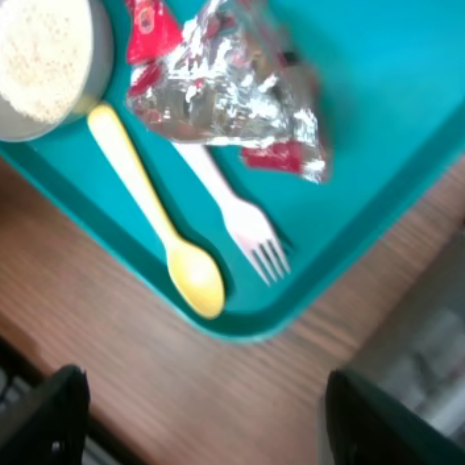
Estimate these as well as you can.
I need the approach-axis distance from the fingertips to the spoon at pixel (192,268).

Around 0.180 metres forward.

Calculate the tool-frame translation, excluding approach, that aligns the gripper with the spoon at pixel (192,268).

Move the gripper 0.010 metres left and 0.070 metres down.

